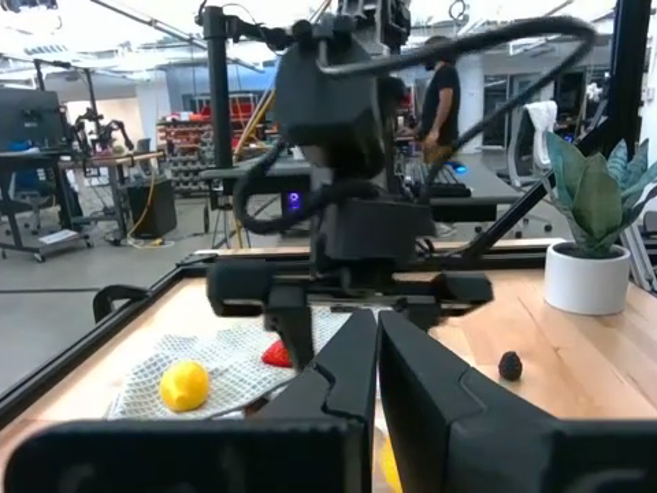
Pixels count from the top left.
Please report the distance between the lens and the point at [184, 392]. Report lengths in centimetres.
40
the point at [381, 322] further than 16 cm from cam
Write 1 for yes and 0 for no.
0
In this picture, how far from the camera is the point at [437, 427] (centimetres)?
6
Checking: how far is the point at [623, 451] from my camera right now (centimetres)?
3
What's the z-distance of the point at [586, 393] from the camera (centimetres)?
41
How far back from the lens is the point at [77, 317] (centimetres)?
258
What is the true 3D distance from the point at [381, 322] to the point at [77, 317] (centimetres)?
292
